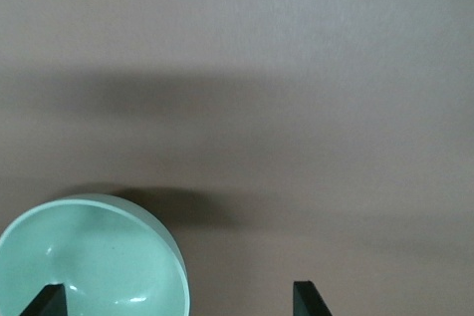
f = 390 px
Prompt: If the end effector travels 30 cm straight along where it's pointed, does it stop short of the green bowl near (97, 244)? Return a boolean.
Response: False

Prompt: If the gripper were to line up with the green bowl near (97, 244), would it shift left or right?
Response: Left, I think.

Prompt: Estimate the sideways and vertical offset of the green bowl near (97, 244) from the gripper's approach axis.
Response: Move the gripper 7.3 cm left and 3.1 cm down.

